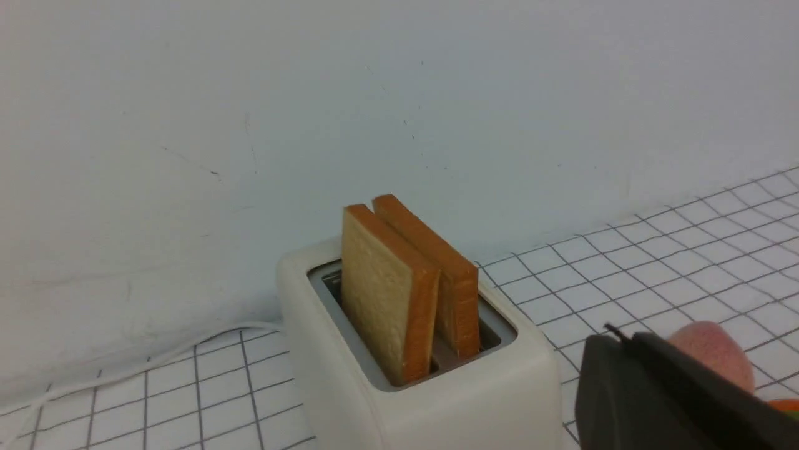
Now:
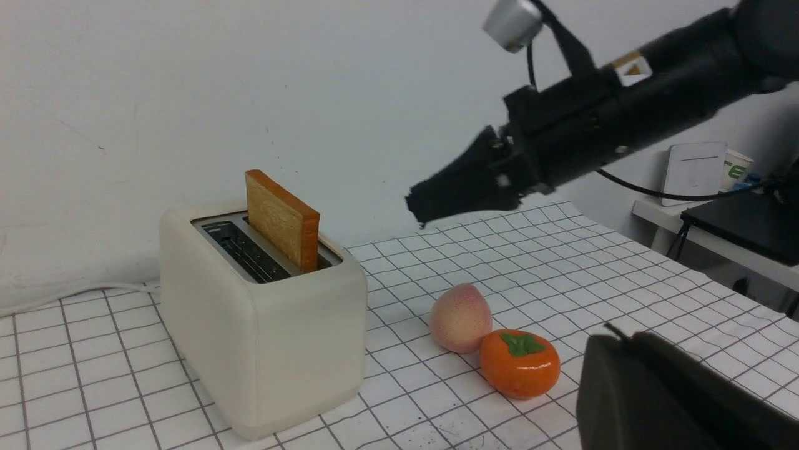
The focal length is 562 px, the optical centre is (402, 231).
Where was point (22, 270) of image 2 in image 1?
[153, 318]
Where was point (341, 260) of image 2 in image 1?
[514, 331]
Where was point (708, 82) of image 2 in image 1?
moved
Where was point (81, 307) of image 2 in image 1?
[215, 357]
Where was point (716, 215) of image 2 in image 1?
out of view
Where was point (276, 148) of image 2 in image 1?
[417, 144]
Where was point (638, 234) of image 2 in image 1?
out of view
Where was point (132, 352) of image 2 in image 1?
[265, 424]
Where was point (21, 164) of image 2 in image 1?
[129, 204]
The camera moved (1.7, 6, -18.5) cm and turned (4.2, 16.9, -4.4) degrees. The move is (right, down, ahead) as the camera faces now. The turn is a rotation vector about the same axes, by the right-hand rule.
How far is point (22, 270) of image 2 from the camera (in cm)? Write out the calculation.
Same point in image 1: (153, 318)
Lens distortion: small
With the camera's turn undone = (153, 318) rotated by (-4.2, -16.9, 4.4) degrees = (-99, 353)
Disparity in x = -99 − 22 = -121 px
Pixels from centre = -99 − 402 = -501 px
Depth = (focal length × move right − pixels from centre × move ahead) / disparity = (562 × 1.7 − (-501) × (-18.5)) / (-121) = (955.4 − 9268.5) / (-121) = -8313.1 / (-121) = 68.7 cm
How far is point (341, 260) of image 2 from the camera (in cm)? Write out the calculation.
Same point in image 1: (514, 331)
Lens distortion: small
With the camera's turn undone = (514, 331) rotated by (-4.2, -16.9, 4.4) degrees = (338, 375)
Disparity in y = 375 − 260 = 115 px
Pixels from centre = 375 − 231 = 144 px
Depth = (focal length × move down − pixels from centre × move ahead) / disparity = (562 × 6 − 144 × (-18.5)) / 115 = (3372 − (-2664)) / 115 = 6036 / 115 = 52.5 cm
